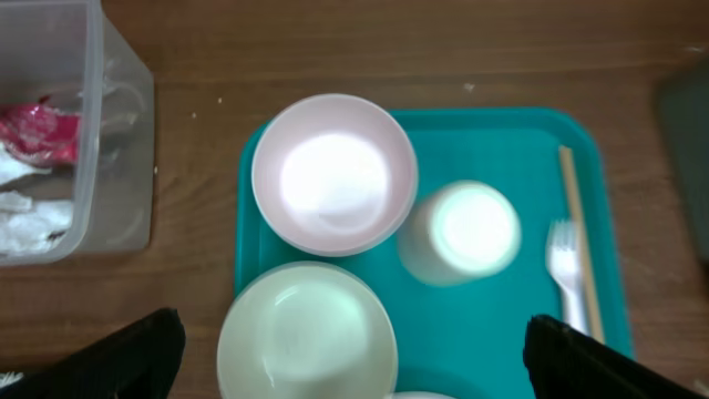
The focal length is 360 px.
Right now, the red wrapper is 33.0 cm from the gripper tips.
